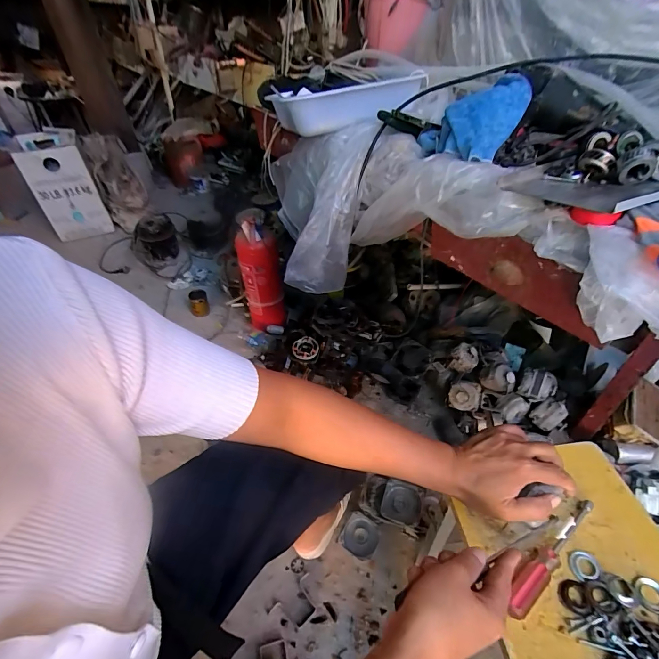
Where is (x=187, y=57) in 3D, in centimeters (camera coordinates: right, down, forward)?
(-64.6, -124.4, 167.2)

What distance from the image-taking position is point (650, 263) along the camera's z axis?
38.0cm

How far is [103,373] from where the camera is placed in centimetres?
22.1

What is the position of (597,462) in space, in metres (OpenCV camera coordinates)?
(0.371, 0.184, 0.479)

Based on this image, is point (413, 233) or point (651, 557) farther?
point (413, 233)

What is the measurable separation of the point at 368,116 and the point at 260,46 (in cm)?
91.3

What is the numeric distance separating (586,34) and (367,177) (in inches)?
18.47

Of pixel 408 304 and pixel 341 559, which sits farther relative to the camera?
pixel 408 304

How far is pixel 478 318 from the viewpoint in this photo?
1.200 m

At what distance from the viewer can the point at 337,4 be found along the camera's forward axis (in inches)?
41.14

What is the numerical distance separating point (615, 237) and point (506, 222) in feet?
0.436

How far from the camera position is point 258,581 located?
755 mm

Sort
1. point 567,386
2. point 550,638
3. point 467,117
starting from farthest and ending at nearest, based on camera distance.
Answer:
point 567,386 → point 467,117 → point 550,638

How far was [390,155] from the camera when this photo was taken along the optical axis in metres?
0.643

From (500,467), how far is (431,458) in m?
0.075

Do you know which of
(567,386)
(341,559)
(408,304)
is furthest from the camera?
(408,304)

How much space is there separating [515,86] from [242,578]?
822 millimetres

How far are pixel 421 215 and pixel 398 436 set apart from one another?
0.384 metres

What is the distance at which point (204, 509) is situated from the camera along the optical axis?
1.441 feet

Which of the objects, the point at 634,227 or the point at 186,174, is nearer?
the point at 634,227

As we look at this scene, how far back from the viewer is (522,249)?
1.701ft

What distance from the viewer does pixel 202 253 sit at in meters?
1.657

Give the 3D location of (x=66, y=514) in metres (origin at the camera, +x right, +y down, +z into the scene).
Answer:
(-0.149, 0.105, 0.205)
